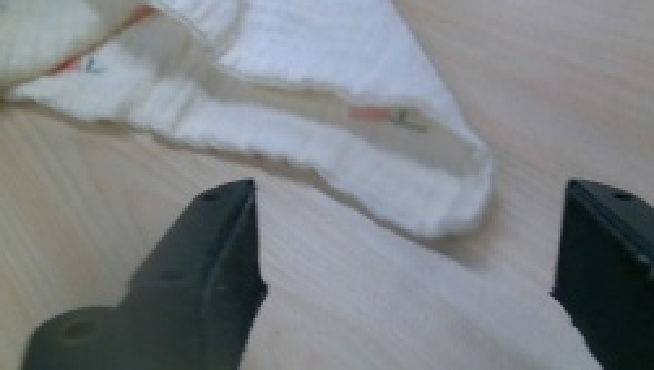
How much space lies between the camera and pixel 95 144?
219mm

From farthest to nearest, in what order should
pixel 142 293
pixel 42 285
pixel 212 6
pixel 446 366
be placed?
pixel 212 6, pixel 42 285, pixel 446 366, pixel 142 293

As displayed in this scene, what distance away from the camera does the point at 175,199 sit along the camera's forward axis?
0.193 meters

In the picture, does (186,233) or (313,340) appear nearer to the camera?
(186,233)

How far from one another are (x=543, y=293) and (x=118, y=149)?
15.6cm

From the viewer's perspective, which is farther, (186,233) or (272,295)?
(272,295)

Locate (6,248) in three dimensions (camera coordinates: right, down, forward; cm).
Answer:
(-11.0, 2.2, 20.1)

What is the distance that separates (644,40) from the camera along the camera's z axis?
18.0 cm

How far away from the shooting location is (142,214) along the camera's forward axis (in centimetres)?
19.3

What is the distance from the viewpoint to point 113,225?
0.194 m

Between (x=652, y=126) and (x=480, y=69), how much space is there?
5.7 centimetres

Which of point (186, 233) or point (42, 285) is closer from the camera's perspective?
point (186, 233)

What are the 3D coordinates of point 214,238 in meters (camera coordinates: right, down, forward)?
(-0.016, 0.008, 0.083)

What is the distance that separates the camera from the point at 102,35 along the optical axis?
25.5cm

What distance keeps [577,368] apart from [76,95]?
0.681 feet

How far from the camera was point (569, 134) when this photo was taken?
0.549 feet

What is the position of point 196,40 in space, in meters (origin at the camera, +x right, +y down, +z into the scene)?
(-0.052, -0.058, 0.229)

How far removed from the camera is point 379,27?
212 mm

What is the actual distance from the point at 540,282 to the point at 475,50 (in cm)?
9.0

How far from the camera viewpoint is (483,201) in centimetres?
16.2

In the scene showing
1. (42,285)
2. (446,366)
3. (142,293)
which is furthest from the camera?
(42,285)

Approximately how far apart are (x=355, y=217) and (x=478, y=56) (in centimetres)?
7.5

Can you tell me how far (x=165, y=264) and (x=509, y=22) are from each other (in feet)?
0.548
